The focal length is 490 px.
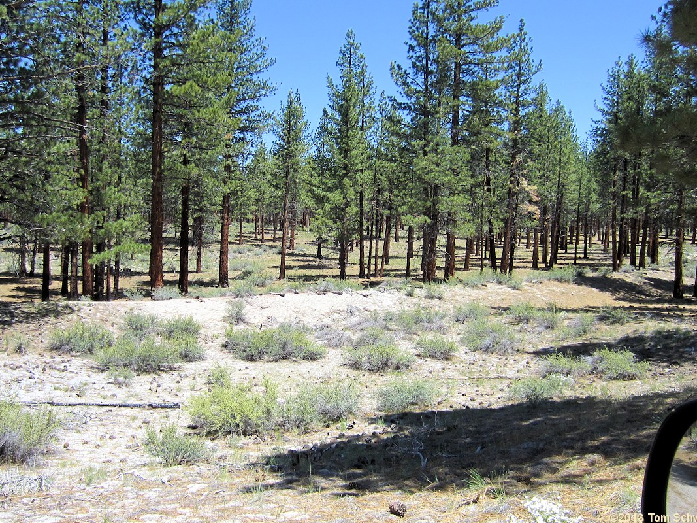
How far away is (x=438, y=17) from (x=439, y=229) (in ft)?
33.9

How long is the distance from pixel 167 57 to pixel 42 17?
15.5 feet

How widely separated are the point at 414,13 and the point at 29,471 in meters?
25.2

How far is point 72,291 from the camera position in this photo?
20386 millimetres

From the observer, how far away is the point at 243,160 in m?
26.6

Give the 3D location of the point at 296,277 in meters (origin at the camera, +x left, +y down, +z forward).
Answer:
(3.84, 1.17, 35.58)

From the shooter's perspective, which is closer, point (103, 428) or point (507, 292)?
point (103, 428)

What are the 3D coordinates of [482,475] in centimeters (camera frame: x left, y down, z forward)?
(-138, 221, 507)

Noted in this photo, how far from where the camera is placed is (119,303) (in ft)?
47.1

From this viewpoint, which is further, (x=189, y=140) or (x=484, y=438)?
(x=189, y=140)

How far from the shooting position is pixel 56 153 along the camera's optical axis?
12523 millimetres

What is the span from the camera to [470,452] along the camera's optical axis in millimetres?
5989

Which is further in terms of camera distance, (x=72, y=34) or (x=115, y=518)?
(x=72, y=34)

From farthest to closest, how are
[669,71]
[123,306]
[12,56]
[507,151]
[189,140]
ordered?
[507,151], [189,140], [123,306], [12,56], [669,71]

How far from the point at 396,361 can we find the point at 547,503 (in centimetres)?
745

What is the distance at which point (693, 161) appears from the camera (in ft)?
27.2

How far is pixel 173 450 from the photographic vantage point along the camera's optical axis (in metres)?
5.71

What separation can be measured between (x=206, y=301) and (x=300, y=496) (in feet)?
40.0

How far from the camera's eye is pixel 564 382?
31.5 feet

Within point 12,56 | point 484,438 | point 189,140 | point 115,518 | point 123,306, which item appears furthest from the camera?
point 189,140

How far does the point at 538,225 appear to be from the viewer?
36698 millimetres

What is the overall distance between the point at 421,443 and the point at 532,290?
1988 cm

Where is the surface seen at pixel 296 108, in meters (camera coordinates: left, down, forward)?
(3.74, -10.88, 34.61)
